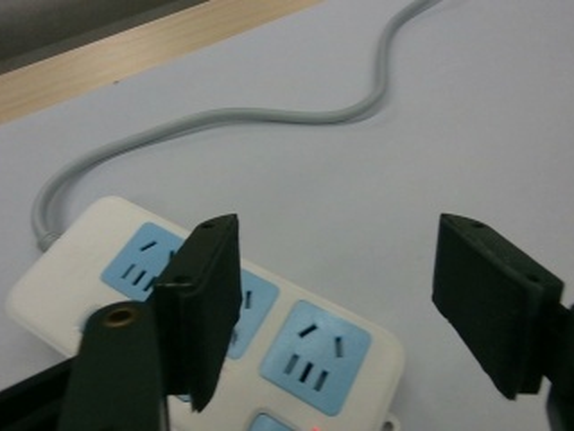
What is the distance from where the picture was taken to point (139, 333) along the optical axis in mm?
65

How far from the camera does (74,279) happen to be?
7.03 inches

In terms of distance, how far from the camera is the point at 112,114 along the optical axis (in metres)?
0.278

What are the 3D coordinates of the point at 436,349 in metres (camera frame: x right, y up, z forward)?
(0.069, -0.062, 0.177)

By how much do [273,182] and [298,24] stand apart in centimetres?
16.2

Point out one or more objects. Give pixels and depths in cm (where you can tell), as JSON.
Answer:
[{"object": "cable", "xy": [286, 115]}, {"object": "strip", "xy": [313, 354], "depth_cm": 15.1}]

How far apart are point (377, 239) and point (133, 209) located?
0.126 metres

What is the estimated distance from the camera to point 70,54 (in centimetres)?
34.2

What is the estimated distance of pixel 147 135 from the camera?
0.844 feet

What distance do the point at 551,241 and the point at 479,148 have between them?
0.070 m

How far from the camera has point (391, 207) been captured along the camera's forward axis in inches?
8.61

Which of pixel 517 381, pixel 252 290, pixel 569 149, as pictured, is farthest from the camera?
pixel 569 149

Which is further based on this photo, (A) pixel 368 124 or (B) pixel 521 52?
(B) pixel 521 52

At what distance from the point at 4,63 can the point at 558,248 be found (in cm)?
132.0

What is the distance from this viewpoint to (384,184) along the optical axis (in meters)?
0.228

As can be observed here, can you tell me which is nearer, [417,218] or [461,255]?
[461,255]

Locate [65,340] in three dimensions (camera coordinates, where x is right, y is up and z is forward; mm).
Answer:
(-91, -51, 164)

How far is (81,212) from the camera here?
0.234 metres
